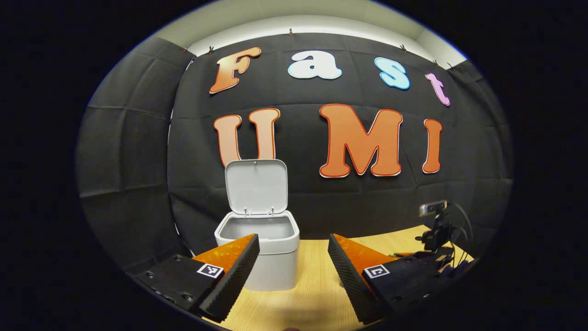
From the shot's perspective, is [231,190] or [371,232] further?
[371,232]

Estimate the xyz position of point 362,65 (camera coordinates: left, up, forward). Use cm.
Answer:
(-34.1, 57.4, 49.4)

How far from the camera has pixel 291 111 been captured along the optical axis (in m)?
0.578

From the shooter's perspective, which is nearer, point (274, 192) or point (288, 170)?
point (274, 192)

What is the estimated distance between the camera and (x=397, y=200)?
565 millimetres

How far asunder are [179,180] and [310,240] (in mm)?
800

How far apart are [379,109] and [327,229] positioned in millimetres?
667

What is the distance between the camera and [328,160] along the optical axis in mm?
578

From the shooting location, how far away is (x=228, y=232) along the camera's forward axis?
0.389m

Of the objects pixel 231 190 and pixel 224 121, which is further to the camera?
pixel 224 121

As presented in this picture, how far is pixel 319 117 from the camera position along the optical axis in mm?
562

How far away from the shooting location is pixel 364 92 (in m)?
0.514

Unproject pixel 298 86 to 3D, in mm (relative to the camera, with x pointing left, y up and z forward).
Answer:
(-22, 414, 563)

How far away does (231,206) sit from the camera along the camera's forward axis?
481 mm

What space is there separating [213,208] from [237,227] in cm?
29.6

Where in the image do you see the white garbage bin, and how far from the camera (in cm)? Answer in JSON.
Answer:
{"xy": [271, 269], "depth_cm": 31.6}

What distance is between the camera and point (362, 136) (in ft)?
1.764

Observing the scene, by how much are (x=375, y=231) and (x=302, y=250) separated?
0.392 m
